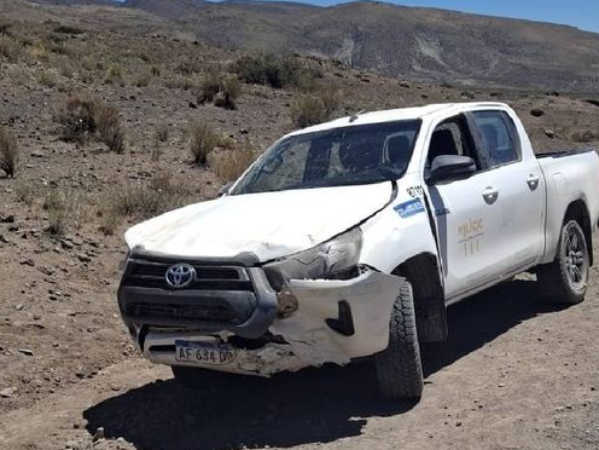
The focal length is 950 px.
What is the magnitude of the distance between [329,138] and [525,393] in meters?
2.54

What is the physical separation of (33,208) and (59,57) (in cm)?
1919

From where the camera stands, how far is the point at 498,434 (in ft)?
17.7

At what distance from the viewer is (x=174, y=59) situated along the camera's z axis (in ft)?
123

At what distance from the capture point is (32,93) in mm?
21527

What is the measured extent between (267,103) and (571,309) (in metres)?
19.1

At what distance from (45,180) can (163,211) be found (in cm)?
207

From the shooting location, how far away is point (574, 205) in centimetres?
893

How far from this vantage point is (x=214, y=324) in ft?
18.1

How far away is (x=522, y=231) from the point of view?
7769 mm

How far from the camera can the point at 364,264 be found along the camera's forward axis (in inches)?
222

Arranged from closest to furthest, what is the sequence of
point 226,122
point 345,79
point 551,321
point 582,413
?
1. point 582,413
2. point 551,321
3. point 226,122
4. point 345,79

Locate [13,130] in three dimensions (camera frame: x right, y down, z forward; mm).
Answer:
(-5239, -1740, 17517)

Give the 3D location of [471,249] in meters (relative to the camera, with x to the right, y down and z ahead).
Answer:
(1.27, 0.18, 6.99)

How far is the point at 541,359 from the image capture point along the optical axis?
273 inches

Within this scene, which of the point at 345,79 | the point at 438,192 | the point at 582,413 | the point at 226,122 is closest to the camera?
the point at 582,413

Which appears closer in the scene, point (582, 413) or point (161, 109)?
point (582, 413)

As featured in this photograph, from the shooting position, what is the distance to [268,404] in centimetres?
640

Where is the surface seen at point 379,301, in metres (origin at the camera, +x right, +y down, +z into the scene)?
(0.47, 0.45, 5.59)

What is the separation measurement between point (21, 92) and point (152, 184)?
9.24 m

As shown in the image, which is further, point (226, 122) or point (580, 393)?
point (226, 122)

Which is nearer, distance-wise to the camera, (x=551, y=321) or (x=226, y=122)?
(x=551, y=321)

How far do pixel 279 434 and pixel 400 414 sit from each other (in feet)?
2.53
